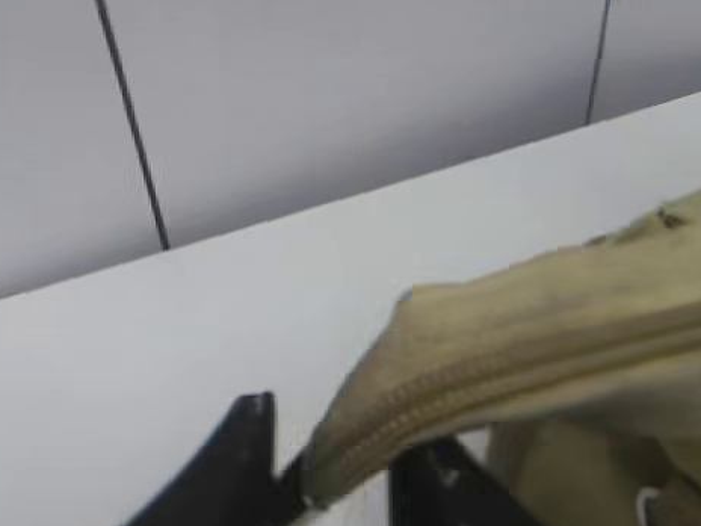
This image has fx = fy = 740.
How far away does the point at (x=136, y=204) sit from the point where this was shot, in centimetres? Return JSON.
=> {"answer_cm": 48.5}
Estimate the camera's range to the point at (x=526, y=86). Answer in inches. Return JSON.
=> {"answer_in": 23.4}
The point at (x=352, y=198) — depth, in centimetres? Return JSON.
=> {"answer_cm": 52.6}
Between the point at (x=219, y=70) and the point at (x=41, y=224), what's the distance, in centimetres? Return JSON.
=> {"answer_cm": 15.0}
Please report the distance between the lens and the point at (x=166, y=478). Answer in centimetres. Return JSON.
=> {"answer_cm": 35.6}
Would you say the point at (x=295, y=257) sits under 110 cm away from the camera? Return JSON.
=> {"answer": true}
